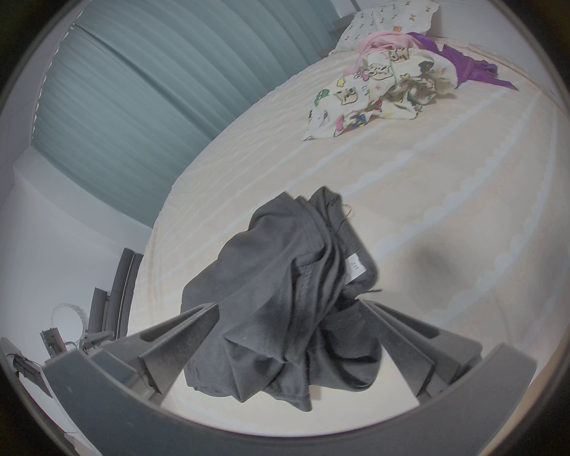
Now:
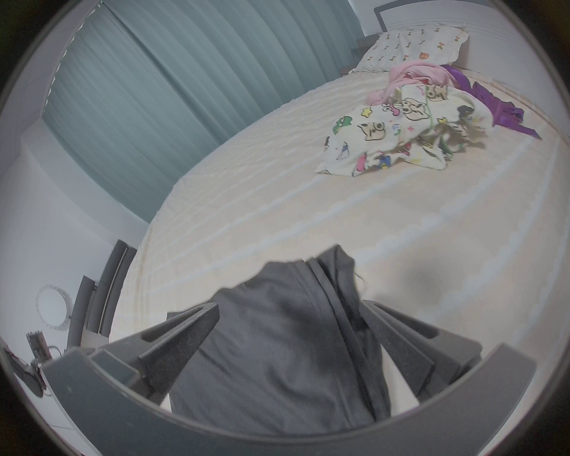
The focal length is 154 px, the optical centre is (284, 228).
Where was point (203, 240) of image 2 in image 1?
[208, 218]
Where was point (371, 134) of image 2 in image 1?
[346, 98]
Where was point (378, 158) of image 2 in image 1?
[353, 118]
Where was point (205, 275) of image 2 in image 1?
[213, 245]
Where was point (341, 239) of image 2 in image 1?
[328, 183]
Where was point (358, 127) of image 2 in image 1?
[334, 95]
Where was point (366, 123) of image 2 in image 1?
[340, 91]
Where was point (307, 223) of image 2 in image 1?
[299, 179]
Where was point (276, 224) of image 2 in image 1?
[272, 186]
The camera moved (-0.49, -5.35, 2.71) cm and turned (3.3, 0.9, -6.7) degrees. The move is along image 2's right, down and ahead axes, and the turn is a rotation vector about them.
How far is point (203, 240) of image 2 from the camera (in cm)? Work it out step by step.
In image 1: (208, 218)
Lens distortion: too large to triangulate
Estimated depth ≈ 32.7 cm
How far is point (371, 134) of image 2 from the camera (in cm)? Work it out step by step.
In image 1: (346, 98)
Lens distortion: too large to triangulate
Estimated depth ≈ 19.1 cm
